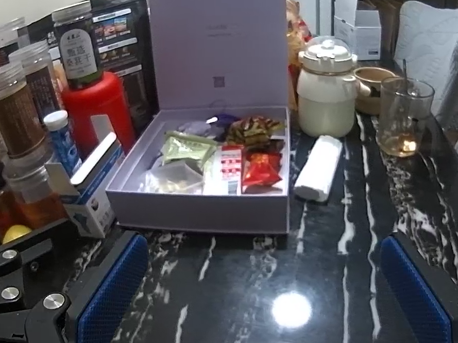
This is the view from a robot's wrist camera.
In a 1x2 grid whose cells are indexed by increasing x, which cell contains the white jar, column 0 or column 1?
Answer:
column 1
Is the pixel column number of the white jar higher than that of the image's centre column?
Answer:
yes
